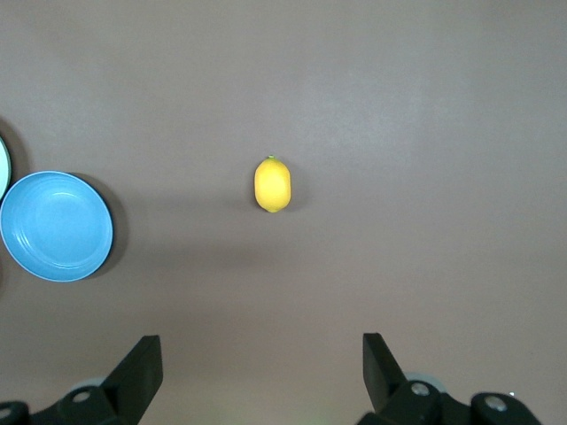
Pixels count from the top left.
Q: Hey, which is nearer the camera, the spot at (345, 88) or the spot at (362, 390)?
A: The spot at (345, 88).
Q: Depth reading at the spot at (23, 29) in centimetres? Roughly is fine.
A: 57 centimeters.
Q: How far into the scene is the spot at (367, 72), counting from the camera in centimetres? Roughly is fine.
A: 56 centimeters.
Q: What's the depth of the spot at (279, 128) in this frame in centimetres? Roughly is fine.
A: 58 centimeters.
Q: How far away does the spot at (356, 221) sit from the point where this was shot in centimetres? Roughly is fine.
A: 61 centimeters.
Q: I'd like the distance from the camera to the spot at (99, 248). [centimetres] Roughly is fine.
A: 61 centimeters.
